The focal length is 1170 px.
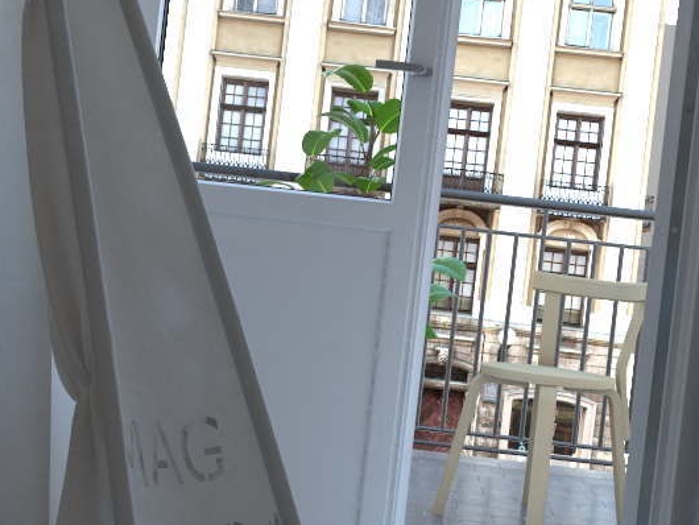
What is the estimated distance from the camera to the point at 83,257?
4.26ft

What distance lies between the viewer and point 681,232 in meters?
1.72

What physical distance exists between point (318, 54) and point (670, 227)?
34.6 inches

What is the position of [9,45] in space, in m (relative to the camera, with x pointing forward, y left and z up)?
(1.69, 0.49, 0.31)

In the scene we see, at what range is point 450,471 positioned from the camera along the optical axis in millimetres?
3256

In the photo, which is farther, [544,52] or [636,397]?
[544,52]

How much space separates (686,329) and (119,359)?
84 cm

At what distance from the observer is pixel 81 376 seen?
1.28 metres

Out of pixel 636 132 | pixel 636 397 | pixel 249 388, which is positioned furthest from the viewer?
pixel 636 132

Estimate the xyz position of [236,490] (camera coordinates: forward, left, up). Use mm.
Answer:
(1495, 144, -291)

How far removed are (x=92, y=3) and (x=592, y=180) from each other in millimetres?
23704

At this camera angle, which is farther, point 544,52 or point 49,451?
point 544,52

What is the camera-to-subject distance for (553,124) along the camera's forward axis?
80.2ft

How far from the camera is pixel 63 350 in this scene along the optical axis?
4.34 ft

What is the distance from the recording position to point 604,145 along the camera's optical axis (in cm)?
2438

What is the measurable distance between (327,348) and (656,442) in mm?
774

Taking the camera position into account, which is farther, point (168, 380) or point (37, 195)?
point (168, 380)

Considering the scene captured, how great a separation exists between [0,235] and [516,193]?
75.4ft

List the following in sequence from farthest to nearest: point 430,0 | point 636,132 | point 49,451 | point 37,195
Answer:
point 636,132, point 430,0, point 49,451, point 37,195

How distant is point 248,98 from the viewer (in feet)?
7.64

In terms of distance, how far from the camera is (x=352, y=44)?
2321 millimetres

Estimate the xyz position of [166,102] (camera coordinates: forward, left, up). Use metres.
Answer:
(1.52, 0.24, 0.21)

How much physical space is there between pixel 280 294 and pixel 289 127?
333mm
